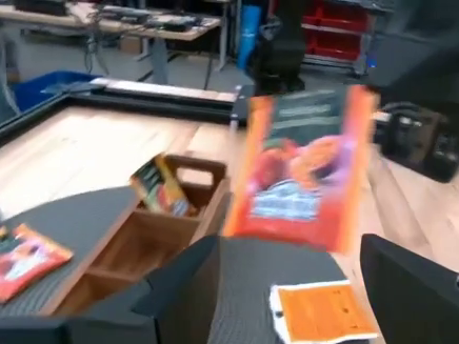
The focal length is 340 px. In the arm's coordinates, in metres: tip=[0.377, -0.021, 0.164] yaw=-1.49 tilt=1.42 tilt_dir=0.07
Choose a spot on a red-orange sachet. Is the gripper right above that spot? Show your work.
Red-orange sachet: pixel (295, 205)
Going straight down, the gripper lands: below the picture
Error right in the picture ~ 0.005 m
Error up in the picture ~ 0.037 m
Picture right, in the arm's axes = (cos(yaw), sin(yaw)) = (cos(-1.49), sin(-1.49)) = (0.081, -0.997)
Picture up, in the arm's axes = (-sin(yaw), cos(yaw)) = (0.997, 0.081)
Move = error right * picture right + error up * picture up = 0.005 * (0.081, -0.997) + 0.037 * (0.997, 0.081) = (0.037, -0.002) m
New position = tip + move = (0.377, -0.021) + (0.037, -0.002) = (0.414, -0.023) m
Distance to move = sqrt(0.037**2 + (-0.002)**2) = 0.037 m
Lined up (within 0.02 m)? 0.037 >= 0.02, so no
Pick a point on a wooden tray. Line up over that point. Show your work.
Wooden tray: pixel (147, 236)
Going straight down, the gripper lands: below the picture
Error right in the picture ~ -0.103 m
Error up in the picture ~ 0.172 m
Picture right, in the arm's axes = (cos(yaw), sin(yaw)) = (cos(-1.49), sin(-1.49)) = (0.081, -0.997)
Picture up, in the arm's axes = (-sin(yaw), cos(yaw)) = (0.997, 0.081)
Move = error right * picture right + error up * picture up = -0.103 * (0.081, -0.997) + 0.172 * (0.997, 0.081) = (0.163, 0.117) m
New position = tip + move = (0.377, -0.021) + (0.163, 0.117) = (0.540, 0.096) m
Distance to move = sqrt(0.163**2 + 0.117**2) = 0.201 m
Lined up to begin with (within 0.02 m)? 0.201 >= 0.02, so no
